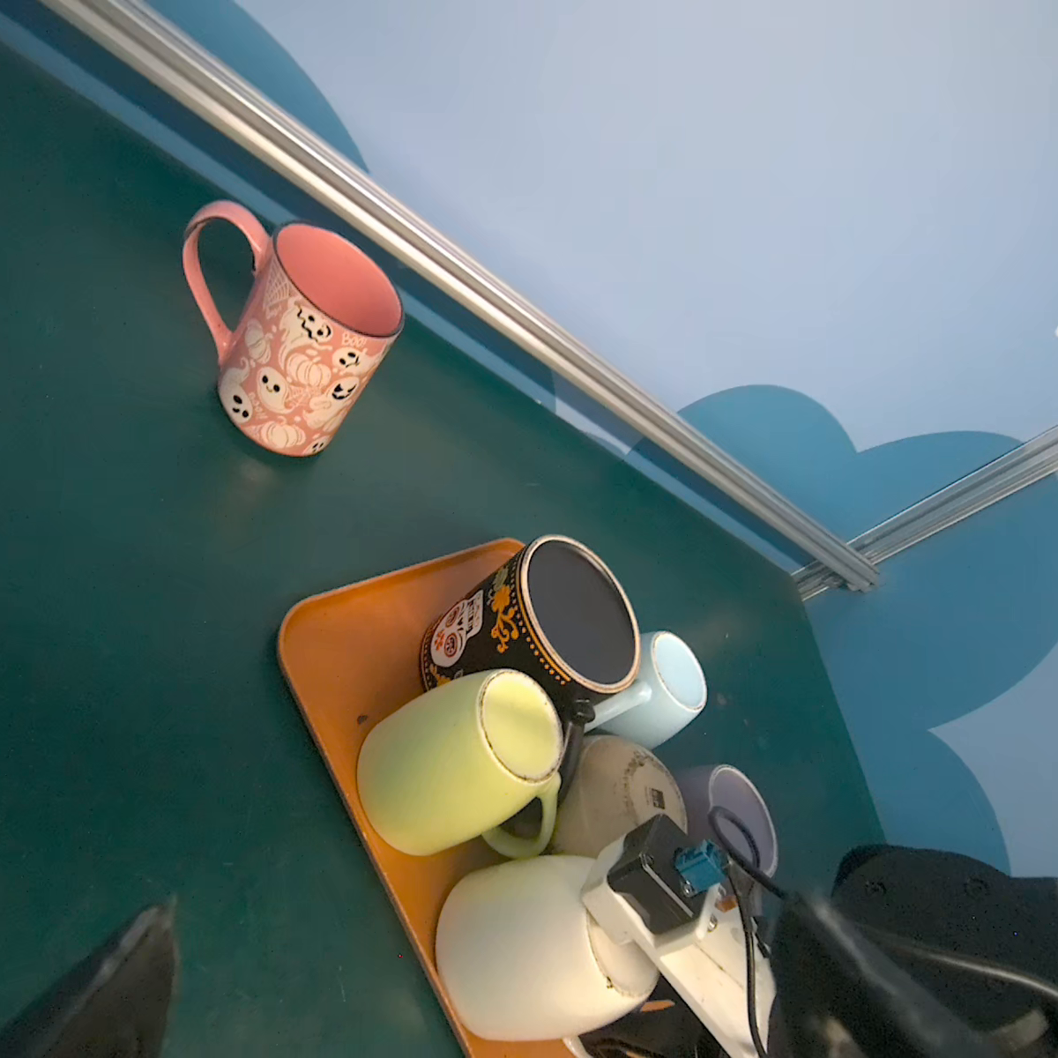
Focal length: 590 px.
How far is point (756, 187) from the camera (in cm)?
53.2
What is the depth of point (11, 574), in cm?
29.0
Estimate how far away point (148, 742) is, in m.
0.29
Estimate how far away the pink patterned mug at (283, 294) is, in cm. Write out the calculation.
Actual size ≈ 12.2 cm
Opposite edges: (219, 397), (325, 230)
Apparent size = sqrt((325 - 219)^2 + (397 - 230)^2) = 198 px
Depth = focal length * actual size / apparent size = 590 * 12.2 / 198 = 36.4 cm
